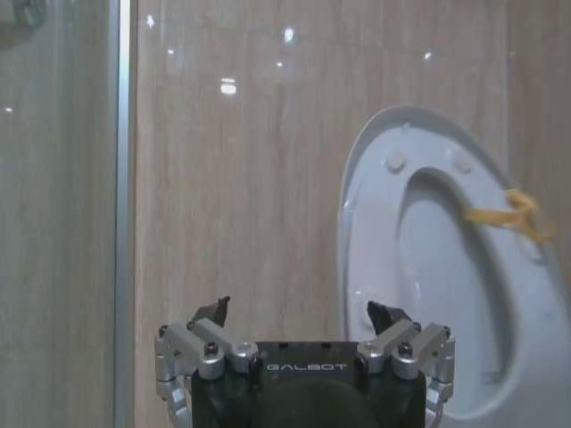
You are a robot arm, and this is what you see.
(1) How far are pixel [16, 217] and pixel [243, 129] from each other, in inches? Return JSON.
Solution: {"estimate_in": 19.5}
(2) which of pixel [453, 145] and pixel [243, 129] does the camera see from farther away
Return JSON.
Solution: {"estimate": "pixel [243, 129]"}
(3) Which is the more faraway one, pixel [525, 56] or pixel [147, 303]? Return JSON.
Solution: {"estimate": "pixel [525, 56]"}
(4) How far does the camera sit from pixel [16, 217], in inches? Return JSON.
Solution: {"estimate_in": 23.8}
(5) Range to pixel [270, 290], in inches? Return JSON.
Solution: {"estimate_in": 27.1}
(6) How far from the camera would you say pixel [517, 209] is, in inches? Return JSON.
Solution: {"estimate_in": 20.0}
